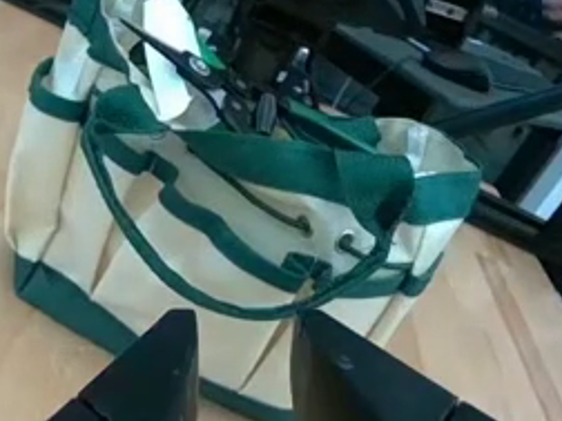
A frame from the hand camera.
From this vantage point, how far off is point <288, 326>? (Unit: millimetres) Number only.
319
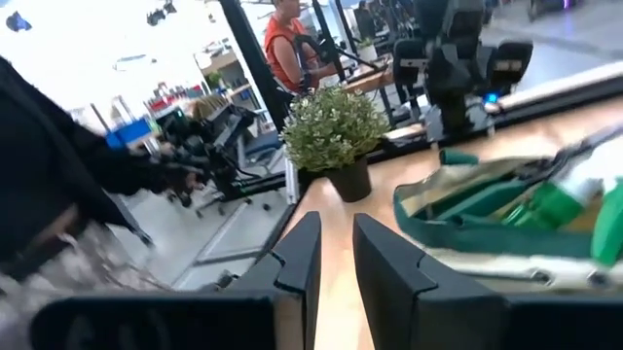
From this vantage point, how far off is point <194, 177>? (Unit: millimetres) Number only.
727
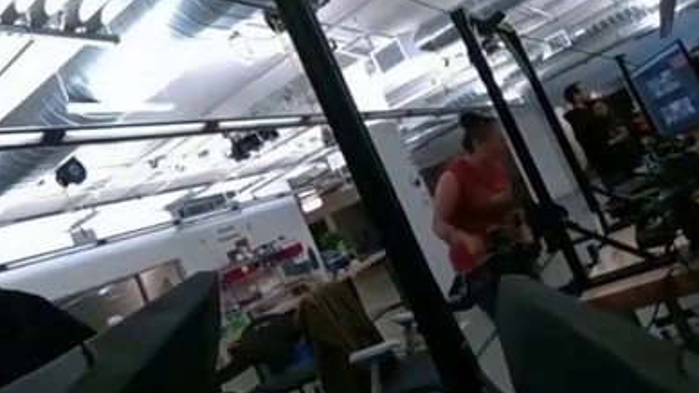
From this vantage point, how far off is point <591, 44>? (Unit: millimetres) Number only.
5326
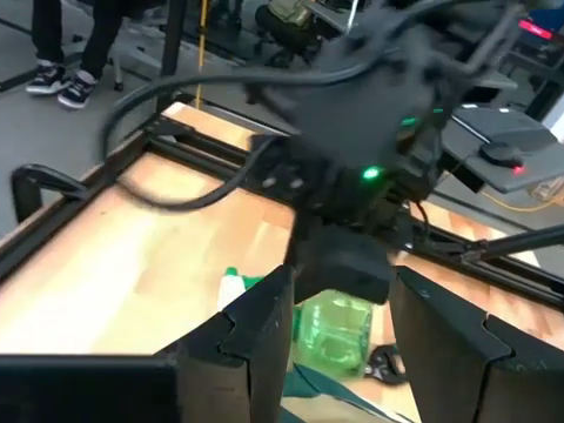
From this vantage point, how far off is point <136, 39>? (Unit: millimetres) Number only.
2672
